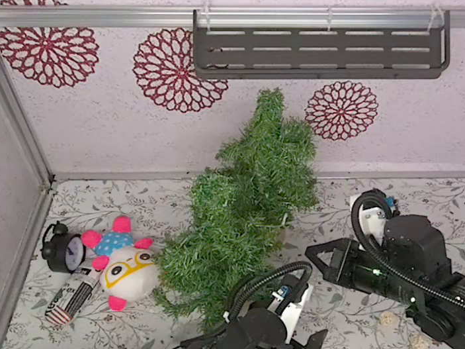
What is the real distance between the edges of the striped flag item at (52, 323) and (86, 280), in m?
0.10
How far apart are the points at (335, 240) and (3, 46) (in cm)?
79.2
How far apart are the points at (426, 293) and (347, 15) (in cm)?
58.6
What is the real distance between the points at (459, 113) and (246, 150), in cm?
56.5
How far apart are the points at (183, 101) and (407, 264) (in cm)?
71.1
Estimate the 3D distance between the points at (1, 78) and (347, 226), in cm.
81.0
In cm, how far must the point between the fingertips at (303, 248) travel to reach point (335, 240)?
6.6
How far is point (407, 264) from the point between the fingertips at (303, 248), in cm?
20.1
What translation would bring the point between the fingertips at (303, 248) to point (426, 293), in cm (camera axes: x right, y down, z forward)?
13.3, 4.6, -16.9
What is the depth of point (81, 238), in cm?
103.8
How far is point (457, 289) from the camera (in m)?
0.58
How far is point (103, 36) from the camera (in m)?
0.99
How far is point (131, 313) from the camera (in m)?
0.99
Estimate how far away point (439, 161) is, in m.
1.27
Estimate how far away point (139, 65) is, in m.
1.04
